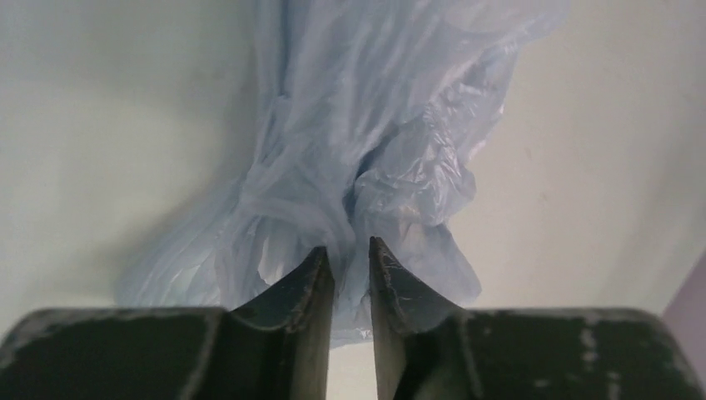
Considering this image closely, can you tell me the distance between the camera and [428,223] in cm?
18.8

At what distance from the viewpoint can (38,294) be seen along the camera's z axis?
0.168m

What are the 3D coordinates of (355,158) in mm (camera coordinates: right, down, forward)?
(0, -20, 169)

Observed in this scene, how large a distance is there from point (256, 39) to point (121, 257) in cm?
12.7

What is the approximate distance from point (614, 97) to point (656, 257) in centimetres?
34.9

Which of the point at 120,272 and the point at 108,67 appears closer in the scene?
the point at 108,67

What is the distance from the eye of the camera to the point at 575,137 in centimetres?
31.7

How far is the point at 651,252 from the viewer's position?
1.674 ft

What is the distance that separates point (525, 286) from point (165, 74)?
1.233 feet

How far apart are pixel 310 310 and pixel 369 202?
9.8 centimetres

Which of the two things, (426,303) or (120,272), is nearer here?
(426,303)

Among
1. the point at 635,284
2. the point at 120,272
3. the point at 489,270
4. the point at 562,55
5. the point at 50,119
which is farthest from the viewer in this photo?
the point at 635,284

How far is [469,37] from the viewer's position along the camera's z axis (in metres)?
0.193

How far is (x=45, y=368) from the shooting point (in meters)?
0.030

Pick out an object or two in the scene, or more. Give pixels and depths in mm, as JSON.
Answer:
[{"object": "pale blue trash bag", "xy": [375, 150], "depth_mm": 177}]

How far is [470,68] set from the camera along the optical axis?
20.1cm

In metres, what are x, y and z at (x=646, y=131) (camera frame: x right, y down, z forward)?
(0.305, -0.074, 0.371)

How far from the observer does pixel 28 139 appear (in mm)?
144
